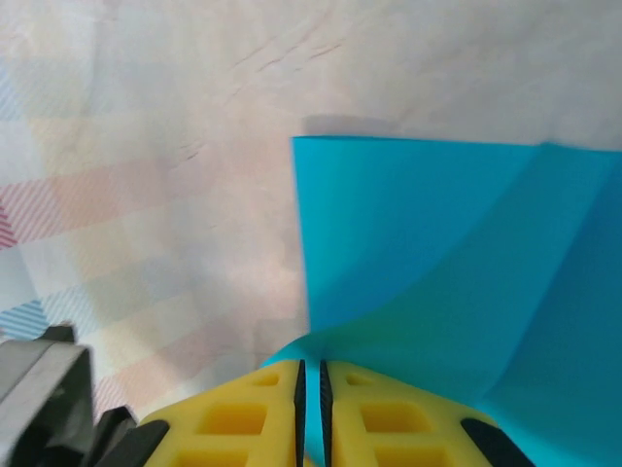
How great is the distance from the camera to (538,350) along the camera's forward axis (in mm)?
70

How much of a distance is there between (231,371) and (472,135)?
0.146 m

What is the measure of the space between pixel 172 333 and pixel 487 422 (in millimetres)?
184

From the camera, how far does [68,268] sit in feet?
1.138

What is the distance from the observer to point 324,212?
0.332 feet

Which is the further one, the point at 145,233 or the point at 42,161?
the point at 42,161

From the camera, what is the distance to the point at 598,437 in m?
0.067

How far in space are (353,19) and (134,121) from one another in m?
0.119

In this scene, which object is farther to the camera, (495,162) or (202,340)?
(202,340)

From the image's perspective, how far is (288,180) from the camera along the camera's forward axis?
4.31 inches

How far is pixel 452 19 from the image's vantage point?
67mm

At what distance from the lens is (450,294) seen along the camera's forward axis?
80 millimetres

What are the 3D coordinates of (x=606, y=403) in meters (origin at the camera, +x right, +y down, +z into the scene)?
(0.052, 0.029, 0.065)

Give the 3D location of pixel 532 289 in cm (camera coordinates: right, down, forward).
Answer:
(4.0, 1.0, 6.8)

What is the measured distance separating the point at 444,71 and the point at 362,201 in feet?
0.107

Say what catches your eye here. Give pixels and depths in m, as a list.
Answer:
- sheet [437, 253]: 0.080 m

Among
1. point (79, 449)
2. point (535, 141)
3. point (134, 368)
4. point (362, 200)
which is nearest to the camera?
point (535, 141)

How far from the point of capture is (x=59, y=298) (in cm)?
42.3
